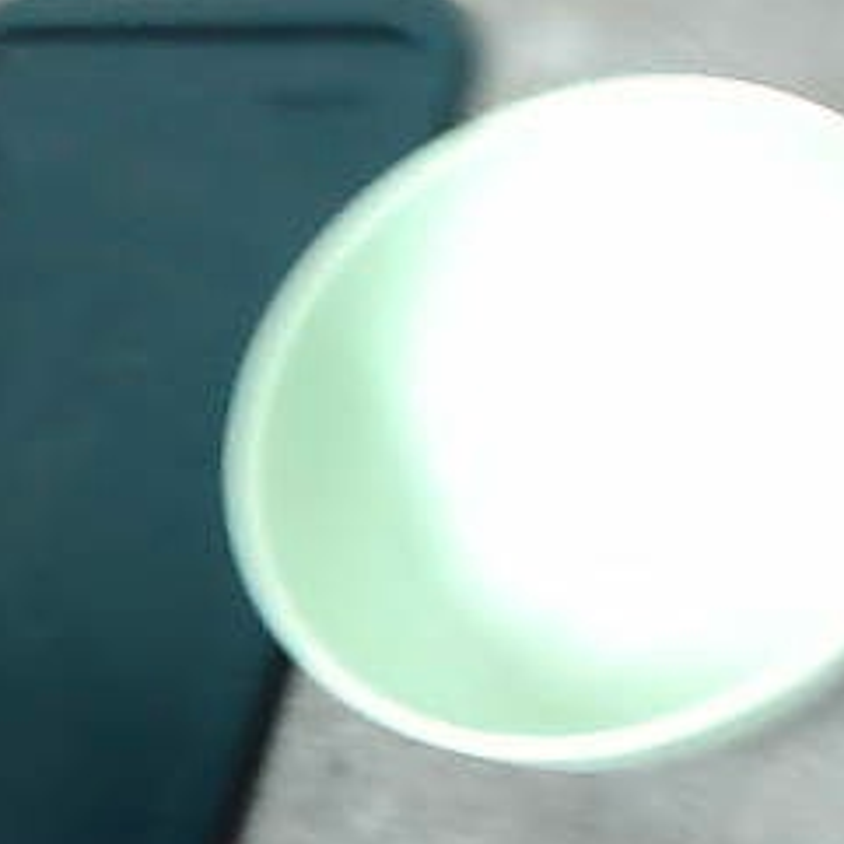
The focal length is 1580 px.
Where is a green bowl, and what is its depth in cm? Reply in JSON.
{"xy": [614, 411], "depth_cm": 34.4}
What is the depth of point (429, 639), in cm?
31.9
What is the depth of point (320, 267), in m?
0.32
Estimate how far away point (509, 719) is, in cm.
28.1
